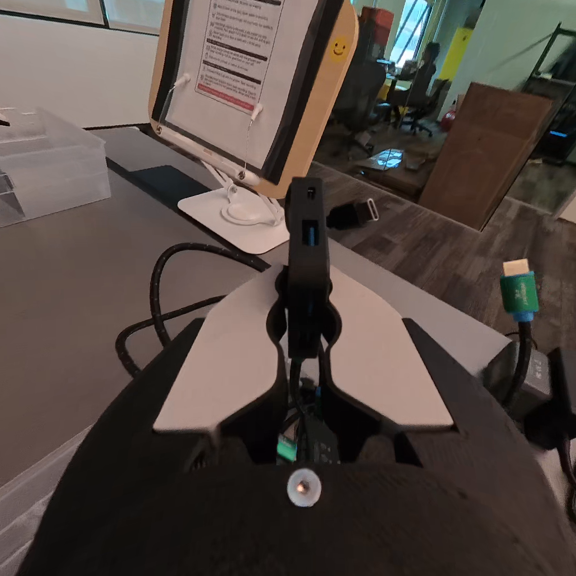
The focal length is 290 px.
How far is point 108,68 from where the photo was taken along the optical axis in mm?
2587

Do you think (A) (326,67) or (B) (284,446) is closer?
(B) (284,446)

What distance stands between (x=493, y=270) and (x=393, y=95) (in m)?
3.774

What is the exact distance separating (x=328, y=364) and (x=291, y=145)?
0.356 m

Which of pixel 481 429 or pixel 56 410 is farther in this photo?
pixel 56 410

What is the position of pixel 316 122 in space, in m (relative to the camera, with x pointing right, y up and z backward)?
(0.036, 0.202, -0.348)

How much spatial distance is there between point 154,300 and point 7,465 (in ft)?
0.593

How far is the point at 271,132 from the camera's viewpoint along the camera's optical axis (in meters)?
0.382

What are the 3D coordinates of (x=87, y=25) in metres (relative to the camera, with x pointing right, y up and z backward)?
(-1.566, 2.071, -2.393)

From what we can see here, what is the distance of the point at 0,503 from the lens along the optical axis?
159 millimetres

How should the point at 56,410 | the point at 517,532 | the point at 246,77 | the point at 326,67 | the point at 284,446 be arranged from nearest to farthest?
the point at 517,532, the point at 284,446, the point at 56,410, the point at 326,67, the point at 246,77

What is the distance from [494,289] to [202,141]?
196.3 centimetres

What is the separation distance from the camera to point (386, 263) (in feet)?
5.961

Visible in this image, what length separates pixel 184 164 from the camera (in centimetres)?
73.6

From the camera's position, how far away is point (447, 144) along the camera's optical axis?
2.203m

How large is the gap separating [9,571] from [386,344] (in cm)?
26.6

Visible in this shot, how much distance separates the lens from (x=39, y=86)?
2.342 meters

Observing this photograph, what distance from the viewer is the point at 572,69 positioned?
404.4cm

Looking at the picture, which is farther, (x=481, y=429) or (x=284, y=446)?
(x=284, y=446)

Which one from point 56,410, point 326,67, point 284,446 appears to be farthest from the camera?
point 326,67

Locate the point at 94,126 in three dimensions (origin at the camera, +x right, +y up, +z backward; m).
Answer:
(-1.722, 1.455, -2.724)

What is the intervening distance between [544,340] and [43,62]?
12.597ft

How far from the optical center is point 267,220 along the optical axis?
1.891ft
